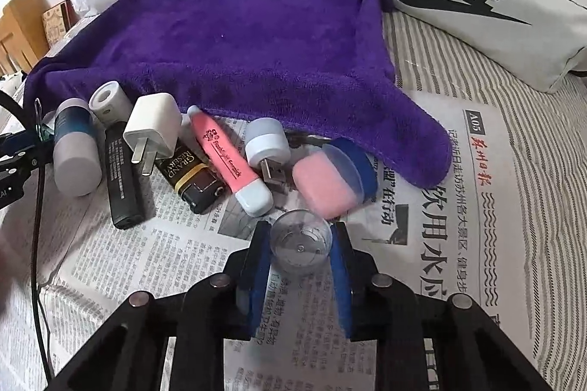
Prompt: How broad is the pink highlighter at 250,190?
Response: 1.5 centimeters

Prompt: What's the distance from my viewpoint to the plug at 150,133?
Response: 12.4 centimeters

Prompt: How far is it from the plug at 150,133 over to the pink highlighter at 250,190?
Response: 6.1 centimeters

